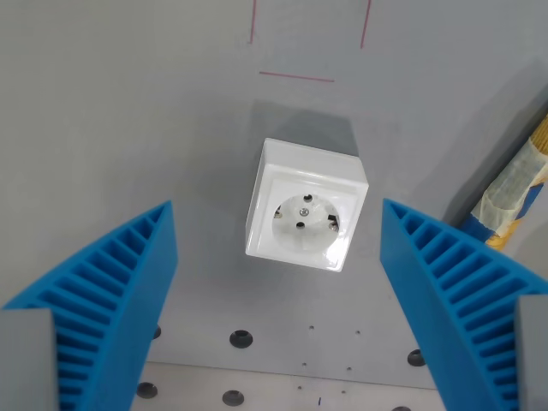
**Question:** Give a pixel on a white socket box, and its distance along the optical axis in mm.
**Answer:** column 306, row 206, 319 mm

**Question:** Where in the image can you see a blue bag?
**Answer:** not in the image

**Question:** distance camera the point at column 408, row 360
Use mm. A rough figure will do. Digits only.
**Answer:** 416

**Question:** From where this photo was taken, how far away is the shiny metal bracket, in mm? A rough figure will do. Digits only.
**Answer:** no shiny metal bracket in this image

